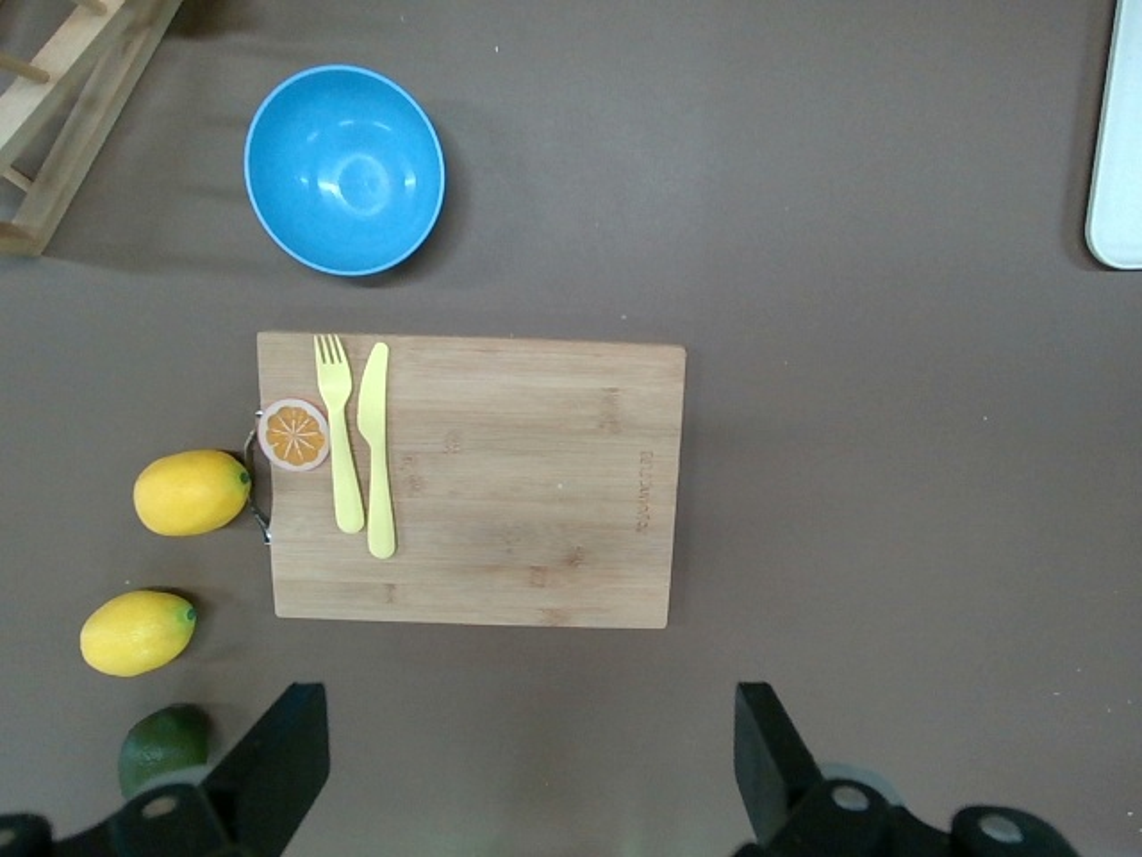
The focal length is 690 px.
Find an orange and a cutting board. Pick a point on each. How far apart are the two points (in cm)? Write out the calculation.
Orange: at (291, 427), depth ≈ 53.7 cm
Cutting board: at (532, 447), depth ≈ 54.8 cm
Offset across the image ≈ 18.8 cm
Depth offset = 54.8 − 53.7 = 1.1 cm
Straight-line distance = √(offset across the image² + depth offset²) = √(18.8² + 1.1²) = 18.8 cm
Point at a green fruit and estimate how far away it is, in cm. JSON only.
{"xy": [168, 741], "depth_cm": 56.0}
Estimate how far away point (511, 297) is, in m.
0.535
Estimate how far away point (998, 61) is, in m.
0.503
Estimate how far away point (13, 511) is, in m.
0.566
